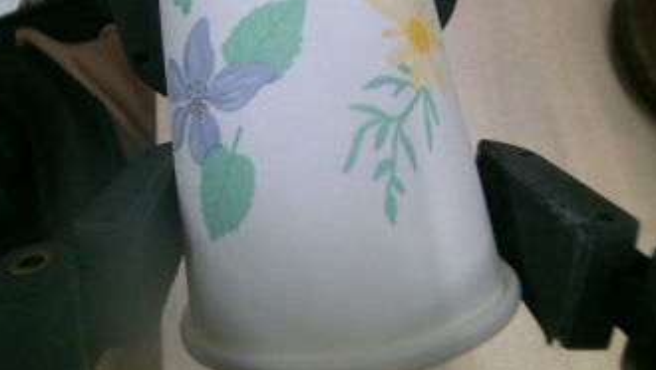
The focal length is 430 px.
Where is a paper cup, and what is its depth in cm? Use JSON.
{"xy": [354, 283], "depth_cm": 5.4}
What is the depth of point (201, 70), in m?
0.062
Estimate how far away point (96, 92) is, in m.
0.278
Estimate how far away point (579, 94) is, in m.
0.157
